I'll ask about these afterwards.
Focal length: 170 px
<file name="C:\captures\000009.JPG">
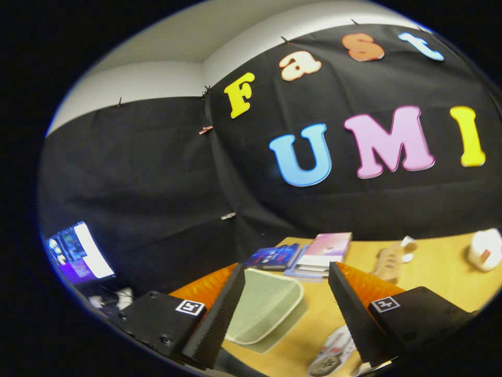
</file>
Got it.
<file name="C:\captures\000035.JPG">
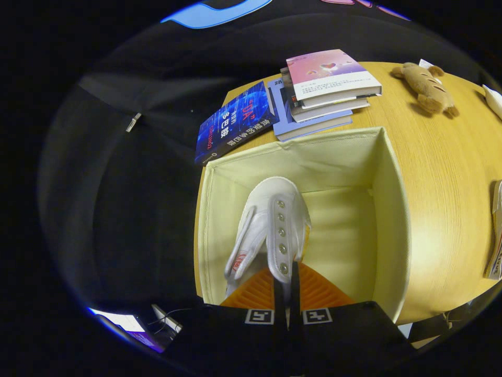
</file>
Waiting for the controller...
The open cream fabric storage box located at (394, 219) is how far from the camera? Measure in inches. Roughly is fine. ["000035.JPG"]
4

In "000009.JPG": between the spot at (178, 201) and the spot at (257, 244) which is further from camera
spot at (257, 244)

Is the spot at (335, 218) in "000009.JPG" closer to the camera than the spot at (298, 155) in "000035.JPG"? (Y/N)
N

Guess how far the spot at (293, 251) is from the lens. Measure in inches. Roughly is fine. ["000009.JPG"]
27

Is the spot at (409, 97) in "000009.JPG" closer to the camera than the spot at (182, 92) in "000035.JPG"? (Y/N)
Y

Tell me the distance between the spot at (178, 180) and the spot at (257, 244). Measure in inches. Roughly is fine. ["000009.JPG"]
31

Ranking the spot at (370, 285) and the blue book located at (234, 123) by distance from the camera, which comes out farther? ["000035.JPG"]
blue book located at (234, 123)

